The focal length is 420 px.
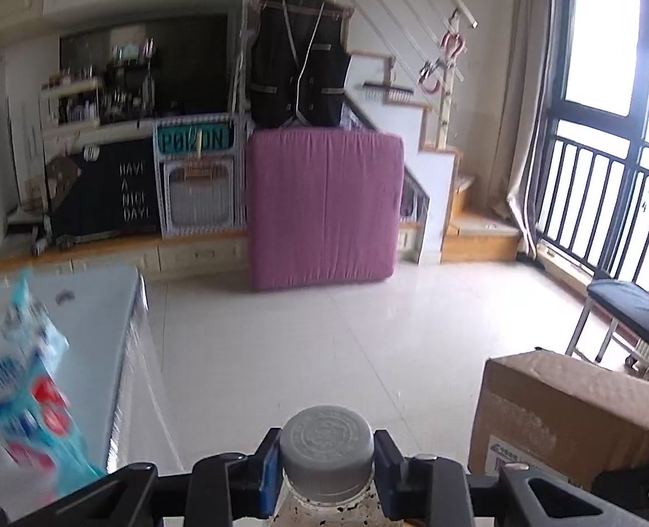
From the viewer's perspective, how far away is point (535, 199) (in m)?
2.58

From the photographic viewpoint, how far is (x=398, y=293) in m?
2.07

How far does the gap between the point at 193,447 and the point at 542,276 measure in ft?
7.44

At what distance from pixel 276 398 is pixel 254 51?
1.46 m

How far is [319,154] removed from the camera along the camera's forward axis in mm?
1817

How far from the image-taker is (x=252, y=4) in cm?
159.9

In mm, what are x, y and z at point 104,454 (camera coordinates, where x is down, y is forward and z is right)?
(131, 250, -163)

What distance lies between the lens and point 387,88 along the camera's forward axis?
1.93 meters

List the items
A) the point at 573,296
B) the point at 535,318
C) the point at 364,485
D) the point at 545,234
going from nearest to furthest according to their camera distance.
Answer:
the point at 364,485
the point at 535,318
the point at 573,296
the point at 545,234

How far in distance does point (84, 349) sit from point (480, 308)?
75.63 inches

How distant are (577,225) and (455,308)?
110.9 centimetres

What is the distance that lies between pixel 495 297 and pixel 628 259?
2.822 feet

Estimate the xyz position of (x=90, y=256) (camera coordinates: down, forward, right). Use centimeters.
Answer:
(-7.9, 188.2, -118.0)

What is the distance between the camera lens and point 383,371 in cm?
149.7

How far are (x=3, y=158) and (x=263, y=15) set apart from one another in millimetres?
1597

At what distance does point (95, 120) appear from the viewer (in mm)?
1731

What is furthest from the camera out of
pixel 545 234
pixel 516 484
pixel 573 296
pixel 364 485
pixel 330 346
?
pixel 545 234

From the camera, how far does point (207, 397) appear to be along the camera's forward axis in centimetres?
132.8

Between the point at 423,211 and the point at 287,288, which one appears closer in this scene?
the point at 287,288

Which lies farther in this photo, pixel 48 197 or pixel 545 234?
pixel 545 234

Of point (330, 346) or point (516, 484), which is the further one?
point (330, 346)

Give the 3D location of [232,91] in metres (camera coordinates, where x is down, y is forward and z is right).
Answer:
(-0.818, 1.803, -0.422)

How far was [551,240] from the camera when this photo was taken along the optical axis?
2506 millimetres
